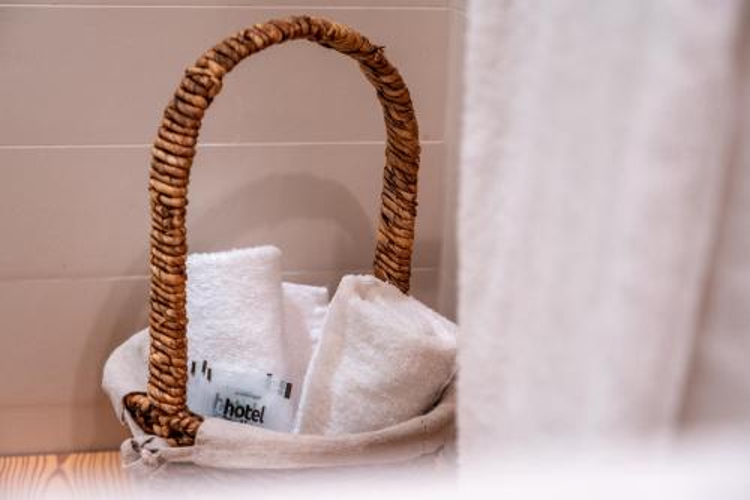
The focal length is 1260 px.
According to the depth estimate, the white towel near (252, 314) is 100.1 centimeters from the camera.
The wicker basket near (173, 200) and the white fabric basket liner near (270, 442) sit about 18.2 centimeters from each other.
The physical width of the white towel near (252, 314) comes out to 10.4 centimeters.
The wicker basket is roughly 28.2 centimeters across.
